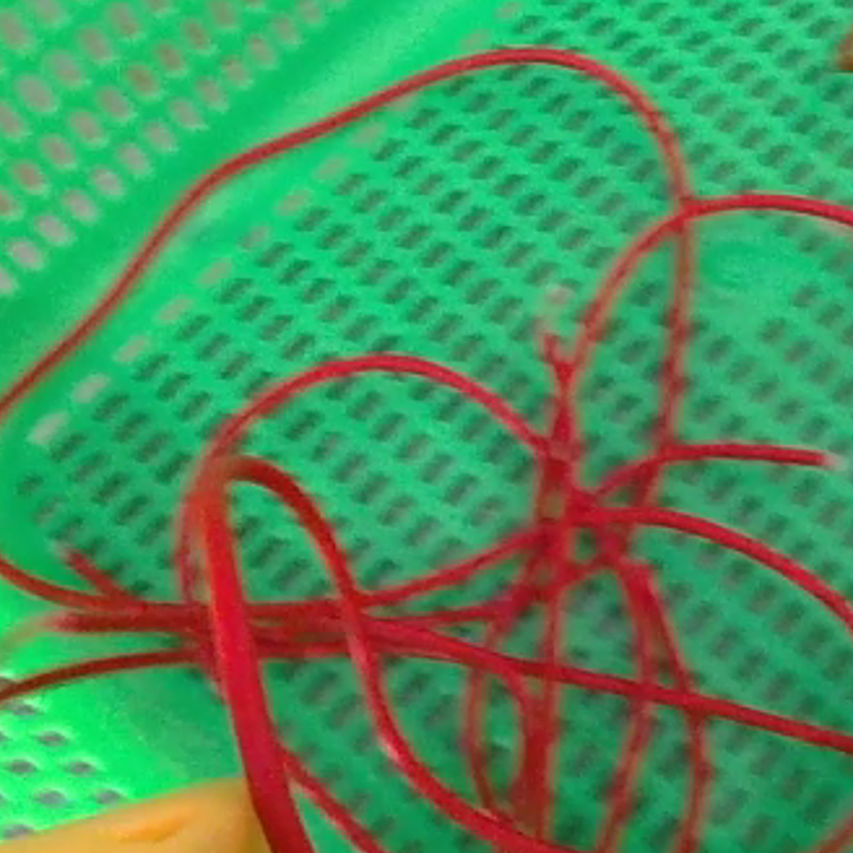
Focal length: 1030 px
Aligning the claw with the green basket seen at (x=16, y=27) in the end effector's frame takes 0.10 meters left and 0.06 meters up.
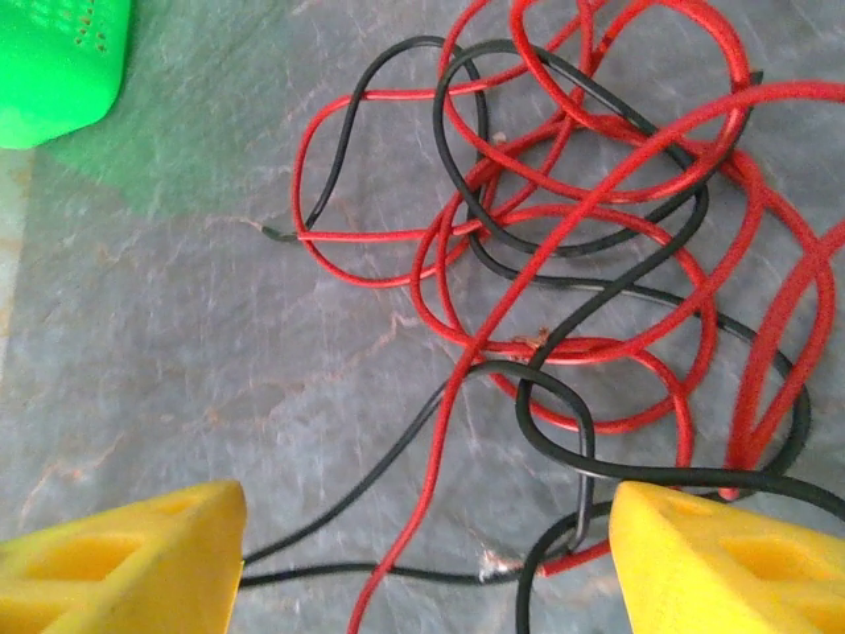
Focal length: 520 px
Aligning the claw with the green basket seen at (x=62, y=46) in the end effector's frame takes 0.22 meters left and 0.08 meters up.
